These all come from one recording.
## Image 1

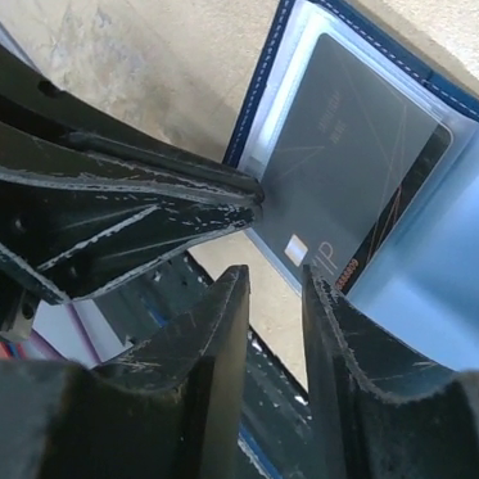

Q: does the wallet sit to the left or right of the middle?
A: Right
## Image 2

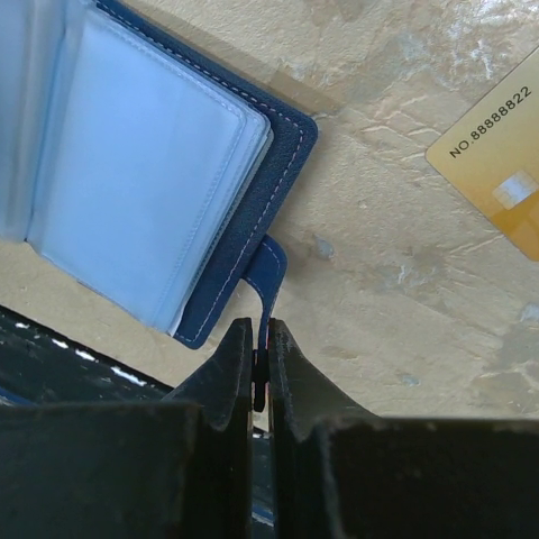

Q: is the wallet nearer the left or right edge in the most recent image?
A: Left
